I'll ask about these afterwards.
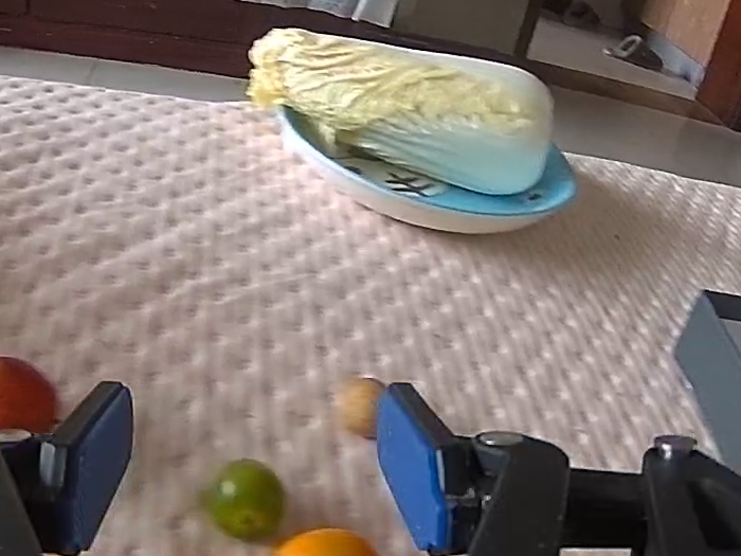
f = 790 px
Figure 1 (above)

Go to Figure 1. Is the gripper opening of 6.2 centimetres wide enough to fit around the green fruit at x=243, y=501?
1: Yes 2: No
1
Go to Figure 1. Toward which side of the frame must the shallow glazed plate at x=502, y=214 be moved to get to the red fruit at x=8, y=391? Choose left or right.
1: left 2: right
1
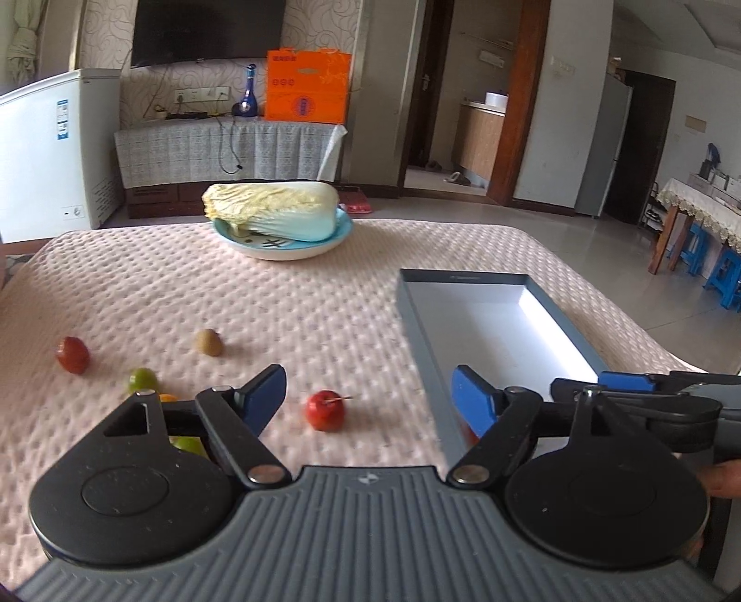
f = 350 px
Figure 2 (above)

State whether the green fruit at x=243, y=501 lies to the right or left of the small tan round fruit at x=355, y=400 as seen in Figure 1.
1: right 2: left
2
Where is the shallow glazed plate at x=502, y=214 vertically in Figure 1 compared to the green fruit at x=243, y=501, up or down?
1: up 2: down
1
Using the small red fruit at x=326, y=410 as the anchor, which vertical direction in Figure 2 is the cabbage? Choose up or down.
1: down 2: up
2
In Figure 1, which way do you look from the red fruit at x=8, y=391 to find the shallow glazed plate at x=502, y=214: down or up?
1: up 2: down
1
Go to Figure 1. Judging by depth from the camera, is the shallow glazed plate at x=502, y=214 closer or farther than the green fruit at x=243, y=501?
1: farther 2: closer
1
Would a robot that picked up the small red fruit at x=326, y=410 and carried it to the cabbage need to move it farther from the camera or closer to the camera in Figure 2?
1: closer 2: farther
2
